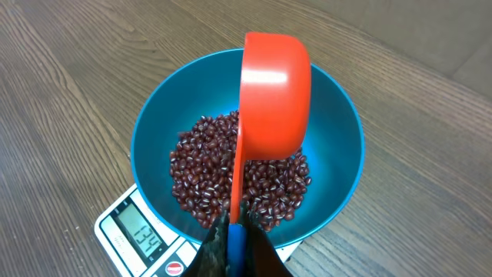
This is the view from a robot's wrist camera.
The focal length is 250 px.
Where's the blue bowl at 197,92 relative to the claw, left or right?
Left
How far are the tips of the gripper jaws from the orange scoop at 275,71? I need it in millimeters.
63 millimeters
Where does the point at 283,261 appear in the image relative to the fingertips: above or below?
Below
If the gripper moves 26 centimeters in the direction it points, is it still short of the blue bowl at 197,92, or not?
Nope
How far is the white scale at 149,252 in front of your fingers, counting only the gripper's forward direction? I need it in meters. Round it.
0.09 meters
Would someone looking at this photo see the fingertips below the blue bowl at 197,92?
Yep
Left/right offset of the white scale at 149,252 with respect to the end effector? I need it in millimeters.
Left by 85 millimeters
